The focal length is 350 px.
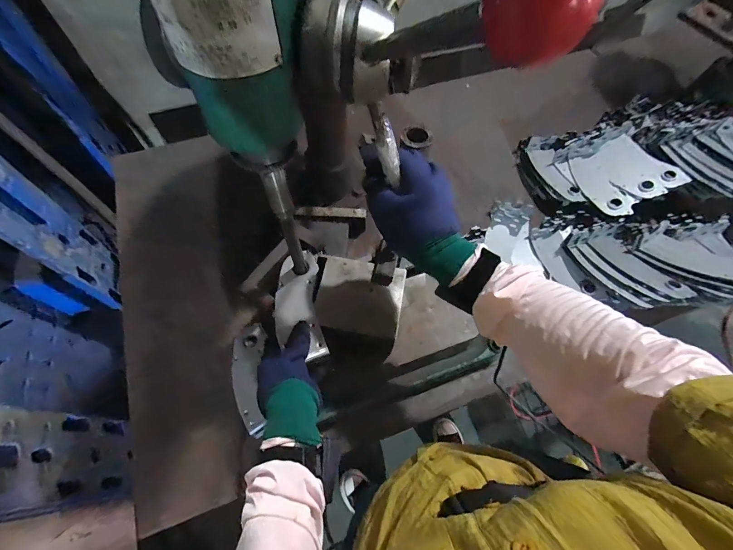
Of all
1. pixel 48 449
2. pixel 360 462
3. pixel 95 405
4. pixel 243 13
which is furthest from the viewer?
pixel 360 462

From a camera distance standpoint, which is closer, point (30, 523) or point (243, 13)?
point (243, 13)

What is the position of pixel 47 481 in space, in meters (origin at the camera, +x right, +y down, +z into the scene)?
(-0.522, 0.338, 0.572)

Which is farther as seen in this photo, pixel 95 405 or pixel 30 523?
pixel 95 405

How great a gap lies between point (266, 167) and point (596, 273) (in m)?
0.643

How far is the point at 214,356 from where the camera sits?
64.0 cm

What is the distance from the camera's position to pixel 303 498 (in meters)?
0.354

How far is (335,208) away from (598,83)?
2.813 feet

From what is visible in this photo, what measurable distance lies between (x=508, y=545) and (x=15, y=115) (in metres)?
1.183

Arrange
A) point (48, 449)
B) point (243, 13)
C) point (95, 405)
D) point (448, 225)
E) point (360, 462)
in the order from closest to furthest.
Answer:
point (243, 13) < point (448, 225) < point (48, 449) < point (95, 405) < point (360, 462)

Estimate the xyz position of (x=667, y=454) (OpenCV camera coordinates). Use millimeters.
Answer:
(211, 125, 244)

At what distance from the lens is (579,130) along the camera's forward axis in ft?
3.206

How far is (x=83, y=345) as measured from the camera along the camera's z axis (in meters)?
0.892

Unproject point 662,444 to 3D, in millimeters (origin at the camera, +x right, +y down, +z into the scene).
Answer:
(210, 120, 247)

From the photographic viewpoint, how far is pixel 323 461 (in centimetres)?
41.7

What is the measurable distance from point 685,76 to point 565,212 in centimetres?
72.1

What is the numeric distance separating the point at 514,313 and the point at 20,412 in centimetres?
73.2

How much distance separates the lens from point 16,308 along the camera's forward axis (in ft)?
2.365

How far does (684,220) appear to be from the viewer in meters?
0.728

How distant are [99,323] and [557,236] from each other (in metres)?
1.154

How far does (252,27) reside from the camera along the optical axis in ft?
0.683

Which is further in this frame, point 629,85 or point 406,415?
point 629,85

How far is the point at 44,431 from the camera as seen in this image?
22.80 inches
